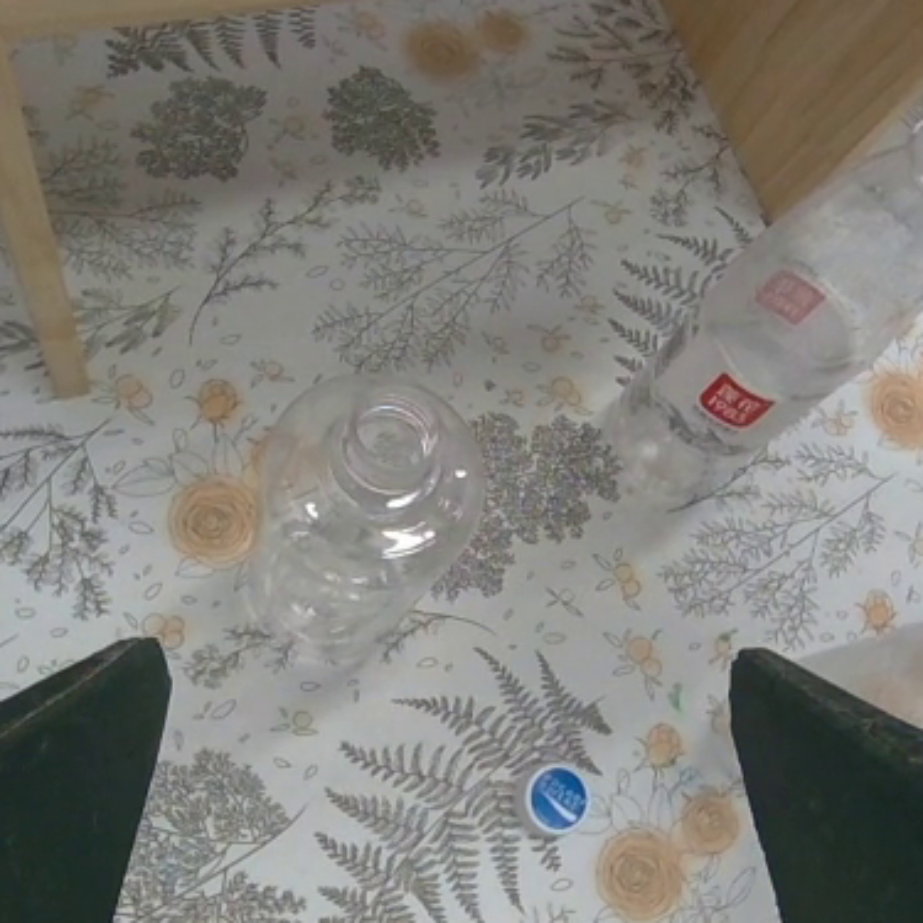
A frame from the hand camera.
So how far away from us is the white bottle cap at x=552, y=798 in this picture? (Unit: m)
I'd estimate 0.400 meters.

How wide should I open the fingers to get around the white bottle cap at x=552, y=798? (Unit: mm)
It's about 30 millimeters across.

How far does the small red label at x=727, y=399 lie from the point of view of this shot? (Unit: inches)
Its depth is about 14.9 inches.

